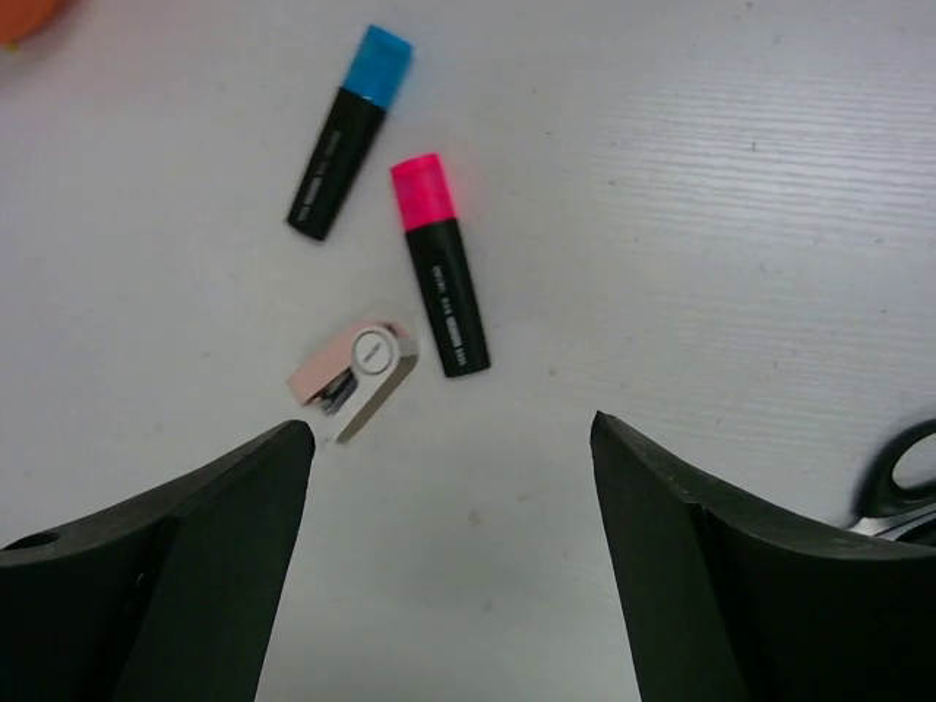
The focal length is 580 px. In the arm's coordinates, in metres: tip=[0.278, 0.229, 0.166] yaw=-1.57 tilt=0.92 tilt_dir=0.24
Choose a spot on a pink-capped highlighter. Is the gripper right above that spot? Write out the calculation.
Pink-capped highlighter: at (439, 265)
Where the gripper would land: (544, 397)
Offset right in the picture ~ -0.045 m
Offset up in the picture ~ 0.063 m
Picture right, in the arm's axes = (cos(yaw), sin(yaw)) = (cos(-1.57), sin(-1.57)) = (0.001, -1.000)
Picture up, in the arm's axes = (-sin(yaw), cos(yaw)) = (1.000, 0.001)
Move = offset right * picture right + offset up * picture up = -0.045 * (0.001, -1.000) + 0.063 * (1.000, 0.001) = (0.063, 0.045) m
Goal = tip + move = (0.278, 0.229) + (0.063, 0.045) = (0.341, 0.274) m
Length of the move = sqrt(0.063**2 + 0.045**2) = 0.077 m
Lined up (within 0.02 m)? 0.077 >= 0.02, so no
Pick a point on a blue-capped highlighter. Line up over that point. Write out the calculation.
Blue-capped highlighter: at (344, 132)
Where the gripper would land: (544, 397)
Offset right in the picture ~ -0.091 m
Offset up in the picture ~ 0.130 m
Picture right, in the arm's axes = (cos(yaw), sin(yaw)) = (cos(-1.57), sin(-1.57)) = (0.001, -1.000)
Picture up, in the arm's axes = (-sin(yaw), cos(yaw)) = (1.000, 0.001)
Move = offset right * picture right + offset up * picture up = -0.091 * (0.001, -1.000) + 0.130 * (1.000, 0.001) = (0.130, 0.091) m
Goal = tip + move = (0.278, 0.229) + (0.130, 0.091) = (0.408, 0.320) m
Length of the move = sqrt(0.130**2 + 0.091**2) = 0.159 m
Lined up before the move (within 0.02 m)? 0.159 >= 0.02, so no
